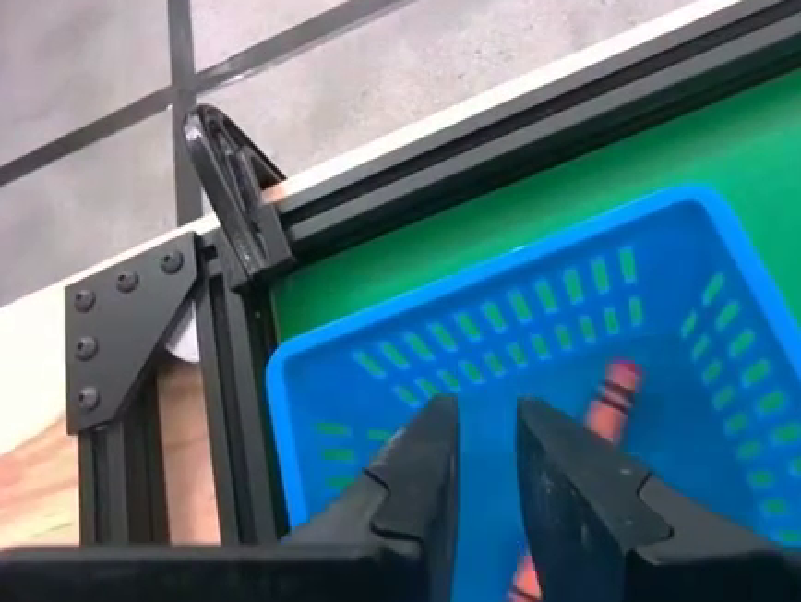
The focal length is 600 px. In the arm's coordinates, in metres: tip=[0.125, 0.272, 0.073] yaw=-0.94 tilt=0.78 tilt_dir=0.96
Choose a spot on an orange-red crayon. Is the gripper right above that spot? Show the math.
Orange-red crayon: at (606, 416)
Spot straight below the gripper: (548, 473)
Gap right in the picture ≈ 0.019 m
Gap up in the picture ≈ 0.013 m
Picture right, in the arm's axes = (cos(yaw), sin(yaw)) = (cos(-0.94), sin(-0.94)) = (0.590, -0.808)
Picture up, in the arm's axes = (-sin(yaw), cos(yaw)) = (0.808, 0.590)
Move = gap right · picture right + gap up · picture up = 0.019 · (0.590, -0.808) + 0.013 · (0.808, 0.590) = (0.022, -0.008) m
Target = tip + move = (0.125, 0.272) + (0.022, -0.008) = (0.147, 0.264) m
Length of the move = √(0.022² + (-0.008)²) = 0.023 m
Lined up (within 0.02 m)? 0.023 ≥ 0.02, so no
